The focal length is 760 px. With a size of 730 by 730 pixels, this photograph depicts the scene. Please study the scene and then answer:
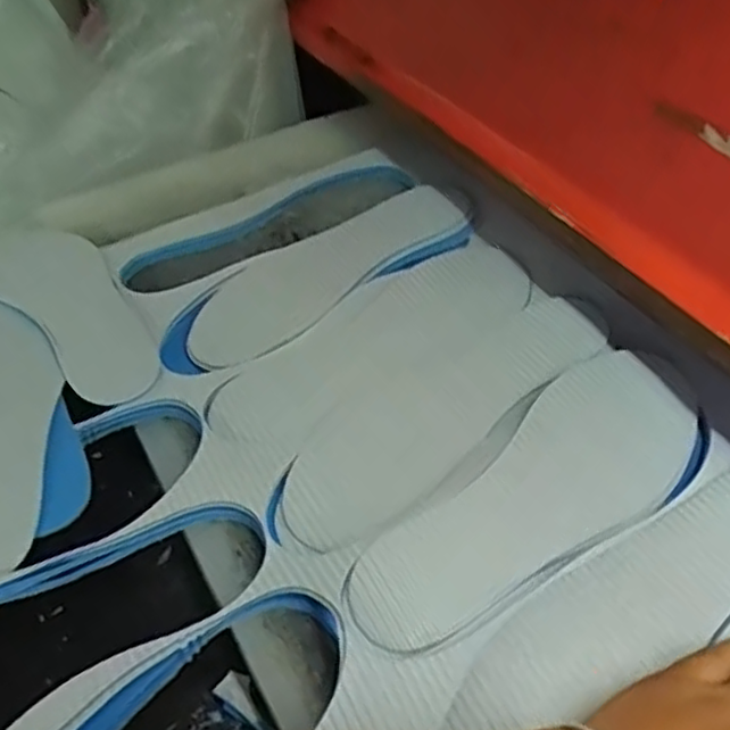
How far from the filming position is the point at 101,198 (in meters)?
0.687

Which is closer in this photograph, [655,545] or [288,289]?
[655,545]

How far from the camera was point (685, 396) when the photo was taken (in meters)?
0.487

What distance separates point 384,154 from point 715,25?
0.351 metres

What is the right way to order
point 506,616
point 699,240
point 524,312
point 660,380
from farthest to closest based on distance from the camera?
point 524,312 > point 660,380 > point 699,240 > point 506,616

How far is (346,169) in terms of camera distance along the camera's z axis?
0.653 metres

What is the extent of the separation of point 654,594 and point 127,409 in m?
0.339

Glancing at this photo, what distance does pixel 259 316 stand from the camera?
53.2 centimetres

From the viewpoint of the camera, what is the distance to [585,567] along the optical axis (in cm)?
41.0

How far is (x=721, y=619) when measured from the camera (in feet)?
1.280

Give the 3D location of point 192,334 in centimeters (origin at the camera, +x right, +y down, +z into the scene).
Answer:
(-12.6, -2.2, 55.5)

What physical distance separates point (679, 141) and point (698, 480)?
0.645ft

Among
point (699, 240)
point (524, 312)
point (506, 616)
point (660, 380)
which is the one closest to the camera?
point (506, 616)

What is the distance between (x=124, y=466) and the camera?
0.547 meters

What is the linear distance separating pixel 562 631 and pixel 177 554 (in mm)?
235

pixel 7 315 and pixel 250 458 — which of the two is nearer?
pixel 250 458

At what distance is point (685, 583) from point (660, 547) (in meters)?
0.022

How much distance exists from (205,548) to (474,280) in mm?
277

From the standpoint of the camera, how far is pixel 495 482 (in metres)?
0.441

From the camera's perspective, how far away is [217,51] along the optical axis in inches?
27.54

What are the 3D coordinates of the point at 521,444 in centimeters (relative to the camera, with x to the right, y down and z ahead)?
(9.3, 4.7, 45.1)

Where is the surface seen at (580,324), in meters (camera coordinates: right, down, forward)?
(0.155, -0.029, 0.547)
